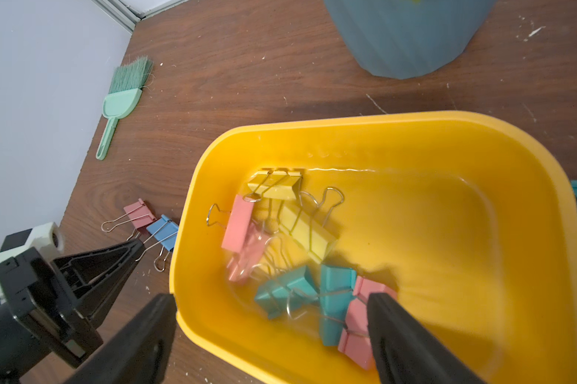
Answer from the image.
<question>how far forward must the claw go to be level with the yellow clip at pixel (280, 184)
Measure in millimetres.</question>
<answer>151 mm</answer>
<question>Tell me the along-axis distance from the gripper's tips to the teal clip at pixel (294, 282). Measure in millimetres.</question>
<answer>82 mm</answer>
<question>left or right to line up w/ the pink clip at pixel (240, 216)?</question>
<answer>left</answer>
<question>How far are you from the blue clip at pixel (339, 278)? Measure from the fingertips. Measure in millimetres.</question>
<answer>124 mm</answer>
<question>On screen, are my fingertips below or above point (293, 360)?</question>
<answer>above</answer>
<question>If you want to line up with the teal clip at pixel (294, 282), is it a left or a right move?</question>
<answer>right</answer>
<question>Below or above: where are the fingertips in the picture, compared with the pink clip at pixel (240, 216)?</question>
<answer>below</answer>
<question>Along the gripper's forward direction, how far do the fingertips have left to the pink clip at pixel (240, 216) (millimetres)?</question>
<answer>143 mm</answer>
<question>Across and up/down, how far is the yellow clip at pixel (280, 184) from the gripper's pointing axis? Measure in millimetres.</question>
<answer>right by 17 mm, then down by 36 mm</answer>
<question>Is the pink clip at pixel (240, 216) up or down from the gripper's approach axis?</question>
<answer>down</answer>
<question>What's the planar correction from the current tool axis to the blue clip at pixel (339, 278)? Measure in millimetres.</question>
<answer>right by 61 mm, then down by 74 mm</answer>
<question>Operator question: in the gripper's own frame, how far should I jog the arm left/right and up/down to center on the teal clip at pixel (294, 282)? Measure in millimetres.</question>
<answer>right by 27 mm, then down by 84 mm</answer>
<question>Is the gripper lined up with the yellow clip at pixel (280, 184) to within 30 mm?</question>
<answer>no</answer>
